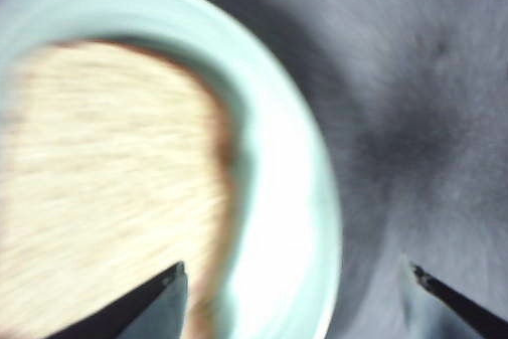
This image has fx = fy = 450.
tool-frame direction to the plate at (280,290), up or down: down
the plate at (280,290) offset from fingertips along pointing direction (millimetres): 42
